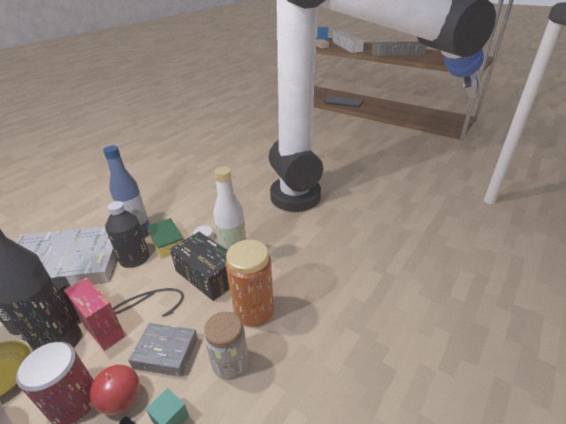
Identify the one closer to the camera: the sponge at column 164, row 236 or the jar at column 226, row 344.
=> the jar
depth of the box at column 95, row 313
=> roughly 60.1cm
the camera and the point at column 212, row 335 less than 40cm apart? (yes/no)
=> no
